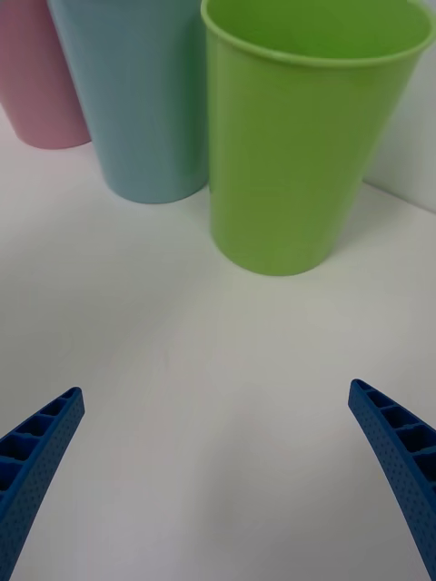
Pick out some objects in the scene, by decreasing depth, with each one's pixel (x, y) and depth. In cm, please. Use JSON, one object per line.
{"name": "pink plastic cup", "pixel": [38, 96], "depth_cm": 44.1}
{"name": "blue plastic cup", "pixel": [137, 67], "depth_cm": 31.4}
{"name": "green plastic cup", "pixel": [302, 93], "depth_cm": 22.2}

